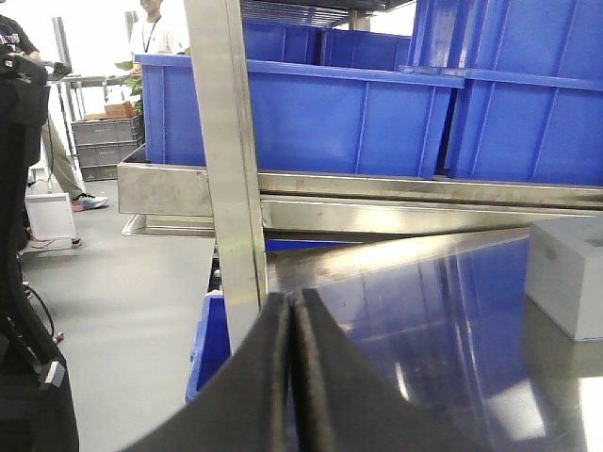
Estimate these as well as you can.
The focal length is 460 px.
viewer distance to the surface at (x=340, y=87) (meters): 0.670
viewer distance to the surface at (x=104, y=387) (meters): 1.635
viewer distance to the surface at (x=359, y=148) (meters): 0.701
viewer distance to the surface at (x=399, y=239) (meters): 0.643
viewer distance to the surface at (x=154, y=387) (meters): 1.623
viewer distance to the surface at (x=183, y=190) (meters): 0.642
